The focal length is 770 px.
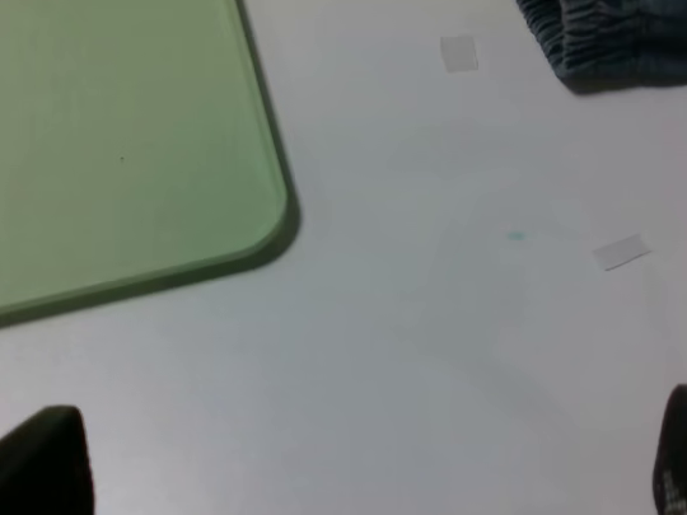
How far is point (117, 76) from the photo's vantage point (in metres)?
0.345

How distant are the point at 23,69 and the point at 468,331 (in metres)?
0.229

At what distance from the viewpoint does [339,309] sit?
0.301m

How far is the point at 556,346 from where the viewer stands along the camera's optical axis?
300 mm

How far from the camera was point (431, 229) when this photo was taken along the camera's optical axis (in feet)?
1.050

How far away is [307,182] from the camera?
1.070 ft

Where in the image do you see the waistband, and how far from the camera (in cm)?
(615, 13), 33.4 cm

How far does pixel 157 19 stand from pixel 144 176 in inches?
3.39

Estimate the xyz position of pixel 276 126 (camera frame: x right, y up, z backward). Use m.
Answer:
(-0.029, 0.058, -0.340)

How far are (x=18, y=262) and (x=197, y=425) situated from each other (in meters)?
0.100

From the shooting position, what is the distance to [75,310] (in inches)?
11.83

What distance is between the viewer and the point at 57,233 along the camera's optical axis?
31.3 cm

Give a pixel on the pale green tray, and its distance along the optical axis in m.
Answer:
(82, 121), 0.335 m

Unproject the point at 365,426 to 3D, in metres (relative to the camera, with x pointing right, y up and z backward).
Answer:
(0.008, -0.062, -0.282)

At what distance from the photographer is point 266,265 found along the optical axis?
30.9 cm

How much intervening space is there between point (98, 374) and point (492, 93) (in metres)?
0.210
